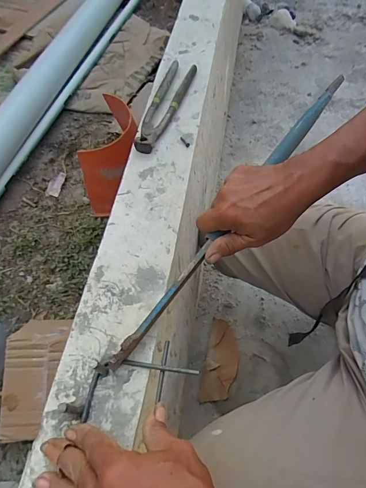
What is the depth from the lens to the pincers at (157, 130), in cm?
56.4
